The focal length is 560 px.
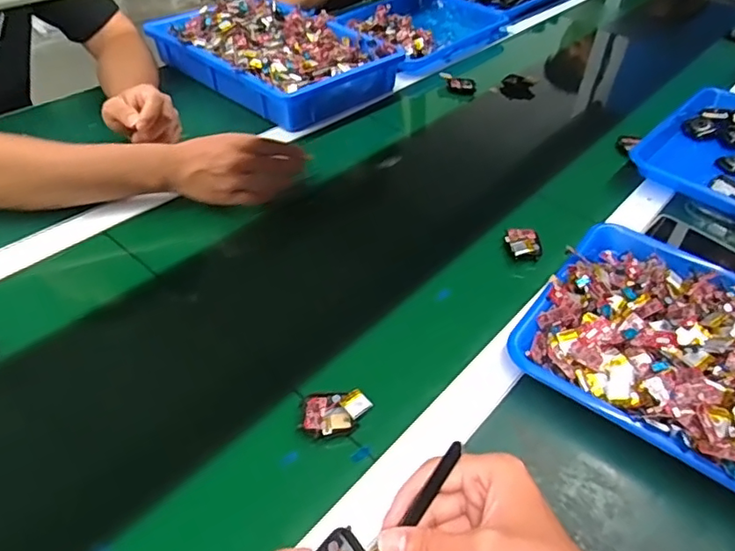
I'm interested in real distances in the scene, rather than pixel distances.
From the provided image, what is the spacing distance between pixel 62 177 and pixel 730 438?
66.8 cm

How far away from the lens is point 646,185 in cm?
69.7

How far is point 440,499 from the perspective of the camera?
35.7 centimetres

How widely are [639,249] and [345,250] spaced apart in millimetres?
1236

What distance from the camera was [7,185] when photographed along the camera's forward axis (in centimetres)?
59.6

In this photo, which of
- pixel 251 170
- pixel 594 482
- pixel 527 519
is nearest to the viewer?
pixel 527 519

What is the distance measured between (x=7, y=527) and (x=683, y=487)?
81.0 centimetres

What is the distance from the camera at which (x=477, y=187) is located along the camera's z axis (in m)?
2.00

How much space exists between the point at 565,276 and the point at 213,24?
710 mm

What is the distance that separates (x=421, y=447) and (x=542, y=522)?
0.23m

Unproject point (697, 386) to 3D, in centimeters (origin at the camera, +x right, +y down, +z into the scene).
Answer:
(25.8, 8.6, 42.7)

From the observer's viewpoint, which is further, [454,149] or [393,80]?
[454,149]

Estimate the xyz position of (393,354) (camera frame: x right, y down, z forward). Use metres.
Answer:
(0.026, 0.078, 0.552)

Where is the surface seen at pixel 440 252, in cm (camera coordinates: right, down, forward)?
(27.3, -8.5, 204.8)

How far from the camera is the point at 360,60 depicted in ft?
2.86

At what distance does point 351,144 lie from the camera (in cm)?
78.9

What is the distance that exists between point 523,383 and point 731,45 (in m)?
1.07

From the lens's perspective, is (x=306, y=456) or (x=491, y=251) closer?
(x=306, y=456)

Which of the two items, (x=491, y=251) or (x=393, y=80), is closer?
(x=491, y=251)

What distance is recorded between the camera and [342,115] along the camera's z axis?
81.7cm

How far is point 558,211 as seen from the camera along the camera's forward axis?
0.67 m

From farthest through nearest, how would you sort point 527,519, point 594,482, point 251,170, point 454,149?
point 454,149 > point 251,170 > point 594,482 > point 527,519

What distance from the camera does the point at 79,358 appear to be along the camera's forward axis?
2.786 ft
